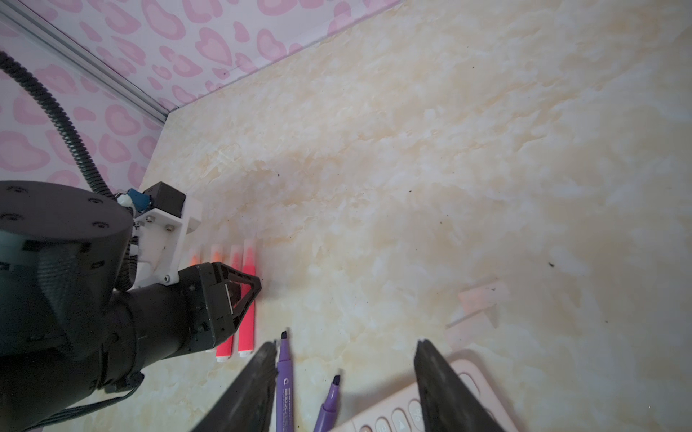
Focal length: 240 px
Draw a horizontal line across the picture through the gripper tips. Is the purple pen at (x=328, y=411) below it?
yes
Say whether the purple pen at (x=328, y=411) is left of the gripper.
yes
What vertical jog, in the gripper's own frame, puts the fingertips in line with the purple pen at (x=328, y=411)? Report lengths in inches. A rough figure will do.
down: 6 inches
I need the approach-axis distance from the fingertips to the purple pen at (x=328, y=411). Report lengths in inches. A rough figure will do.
2 inches
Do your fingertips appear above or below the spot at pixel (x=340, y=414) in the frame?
above
